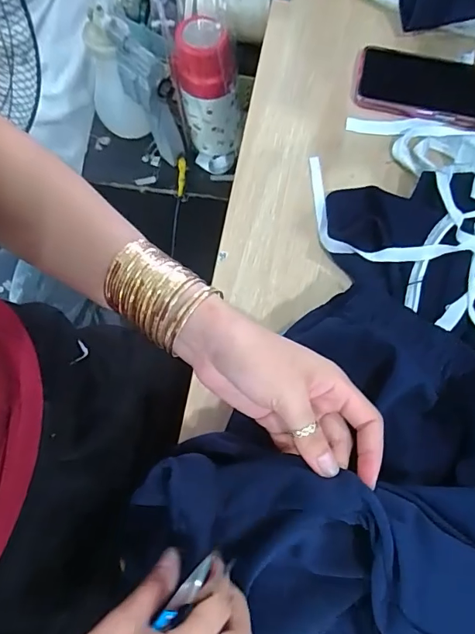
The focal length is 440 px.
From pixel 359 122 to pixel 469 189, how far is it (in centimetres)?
14.6

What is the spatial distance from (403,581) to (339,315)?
0.188 metres

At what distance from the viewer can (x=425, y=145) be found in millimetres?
484

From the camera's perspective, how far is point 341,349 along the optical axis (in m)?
0.315

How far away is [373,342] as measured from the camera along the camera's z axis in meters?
0.304

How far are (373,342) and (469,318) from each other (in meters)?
0.141

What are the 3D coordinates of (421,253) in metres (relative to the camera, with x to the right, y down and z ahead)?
(0.170, -0.055, 0.399)

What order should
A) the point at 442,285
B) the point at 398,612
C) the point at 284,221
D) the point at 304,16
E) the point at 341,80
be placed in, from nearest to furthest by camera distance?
the point at 398,612, the point at 442,285, the point at 284,221, the point at 341,80, the point at 304,16

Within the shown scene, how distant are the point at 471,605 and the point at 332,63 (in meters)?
0.551

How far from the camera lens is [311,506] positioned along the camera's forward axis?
24.1 cm

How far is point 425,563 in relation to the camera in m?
0.237

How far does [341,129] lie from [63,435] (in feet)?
1.317

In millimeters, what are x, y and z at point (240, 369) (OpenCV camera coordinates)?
(3, 32, 257)

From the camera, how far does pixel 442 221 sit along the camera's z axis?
39.8 centimetres

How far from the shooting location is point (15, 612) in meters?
0.315

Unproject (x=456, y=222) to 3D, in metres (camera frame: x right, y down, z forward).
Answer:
(0.199, -0.082, 0.396)

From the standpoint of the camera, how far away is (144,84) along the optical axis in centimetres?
79.0

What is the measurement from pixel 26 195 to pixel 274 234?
0.225 meters

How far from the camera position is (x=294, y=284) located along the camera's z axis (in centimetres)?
43.1

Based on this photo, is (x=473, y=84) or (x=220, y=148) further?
(x=220, y=148)

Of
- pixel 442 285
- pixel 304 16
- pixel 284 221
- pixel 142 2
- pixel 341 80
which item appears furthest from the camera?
pixel 142 2

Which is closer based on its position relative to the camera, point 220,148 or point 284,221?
point 284,221

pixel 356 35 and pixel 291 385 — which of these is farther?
pixel 356 35
